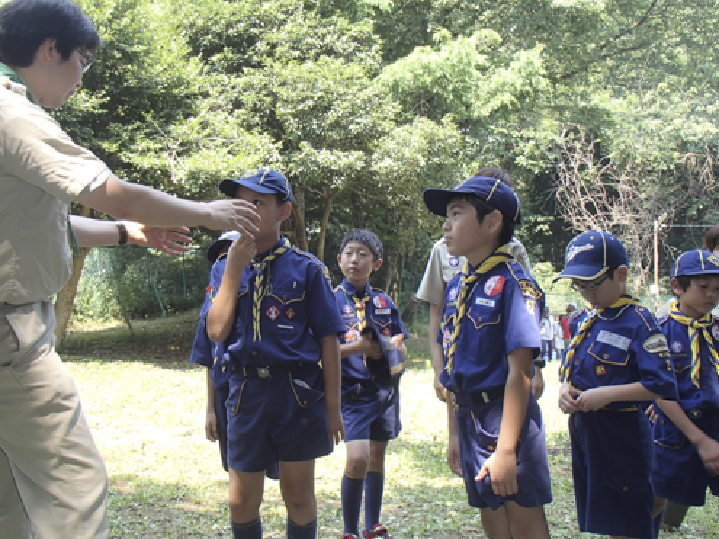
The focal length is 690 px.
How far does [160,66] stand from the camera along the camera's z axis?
12500 mm

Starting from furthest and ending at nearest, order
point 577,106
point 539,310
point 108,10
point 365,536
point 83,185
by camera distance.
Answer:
point 577,106, point 108,10, point 365,536, point 539,310, point 83,185

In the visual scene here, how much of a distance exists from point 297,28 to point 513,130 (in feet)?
27.1

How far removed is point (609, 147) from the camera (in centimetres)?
2189

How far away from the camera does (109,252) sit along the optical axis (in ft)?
66.5

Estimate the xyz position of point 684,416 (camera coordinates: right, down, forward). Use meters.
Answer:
(1.51, 0.68, 3.26)

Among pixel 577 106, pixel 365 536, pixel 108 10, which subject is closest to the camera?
pixel 365 536

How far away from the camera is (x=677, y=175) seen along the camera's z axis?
77.1ft

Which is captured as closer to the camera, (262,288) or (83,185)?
(83,185)

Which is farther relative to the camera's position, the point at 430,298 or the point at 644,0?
the point at 644,0

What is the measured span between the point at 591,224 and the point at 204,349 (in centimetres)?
2016

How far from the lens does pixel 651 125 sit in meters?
21.2

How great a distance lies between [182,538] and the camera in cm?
403

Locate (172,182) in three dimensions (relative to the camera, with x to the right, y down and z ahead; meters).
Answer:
(-3.26, -1.52, 11.88)

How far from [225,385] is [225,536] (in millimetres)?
1393

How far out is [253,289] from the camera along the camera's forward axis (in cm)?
309

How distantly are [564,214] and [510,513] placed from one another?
2287 cm

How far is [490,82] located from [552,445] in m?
9.84

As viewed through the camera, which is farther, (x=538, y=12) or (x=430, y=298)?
(x=538, y=12)

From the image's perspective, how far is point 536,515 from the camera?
8.51ft

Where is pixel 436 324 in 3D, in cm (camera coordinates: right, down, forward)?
(46, 33, 416)

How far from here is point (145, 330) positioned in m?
17.3

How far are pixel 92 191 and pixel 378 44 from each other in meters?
14.0
